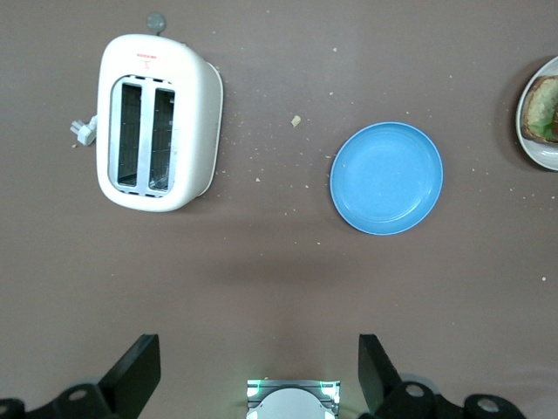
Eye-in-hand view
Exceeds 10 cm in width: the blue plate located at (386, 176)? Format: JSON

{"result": true}

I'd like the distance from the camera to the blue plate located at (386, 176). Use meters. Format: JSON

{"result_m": 0.605}

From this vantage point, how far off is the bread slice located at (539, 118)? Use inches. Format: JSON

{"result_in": 22.2}

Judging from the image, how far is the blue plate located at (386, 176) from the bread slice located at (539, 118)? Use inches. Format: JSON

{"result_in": 10.5}

